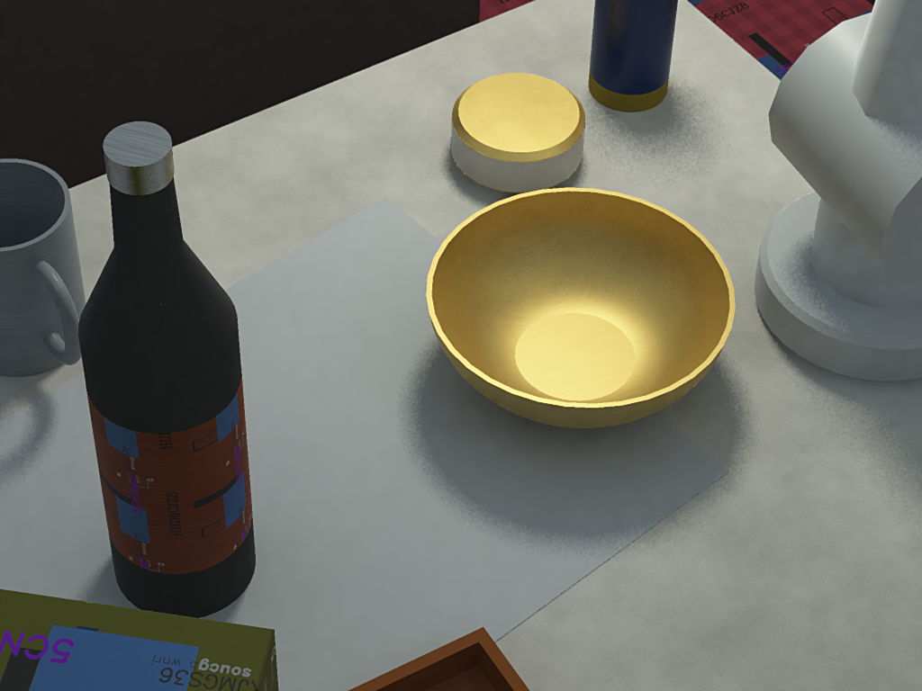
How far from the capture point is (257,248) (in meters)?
1.356

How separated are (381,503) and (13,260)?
0.243 m

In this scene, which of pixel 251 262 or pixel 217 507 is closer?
pixel 217 507

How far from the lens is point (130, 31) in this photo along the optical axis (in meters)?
1.620

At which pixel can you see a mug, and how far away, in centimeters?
(37, 271), 121.5 centimeters

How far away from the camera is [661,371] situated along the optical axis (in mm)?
1281

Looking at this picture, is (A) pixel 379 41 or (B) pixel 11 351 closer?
(B) pixel 11 351

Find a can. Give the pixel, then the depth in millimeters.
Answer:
(518, 132), 1382 millimeters

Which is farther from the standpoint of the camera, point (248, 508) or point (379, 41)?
point (379, 41)

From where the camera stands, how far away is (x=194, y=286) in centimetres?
102.0

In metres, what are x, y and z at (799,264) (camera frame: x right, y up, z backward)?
(0.201, 0.048, -1.306)

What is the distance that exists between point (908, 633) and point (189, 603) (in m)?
0.380

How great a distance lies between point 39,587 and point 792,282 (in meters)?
0.468

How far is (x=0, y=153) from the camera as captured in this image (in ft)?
5.326

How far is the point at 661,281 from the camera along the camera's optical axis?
1312mm

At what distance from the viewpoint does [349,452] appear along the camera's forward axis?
1.244 metres

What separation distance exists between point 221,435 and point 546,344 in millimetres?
285

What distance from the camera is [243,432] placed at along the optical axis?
1.100 metres

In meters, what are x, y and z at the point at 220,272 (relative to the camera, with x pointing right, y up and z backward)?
(-0.147, 0.045, -1.341)
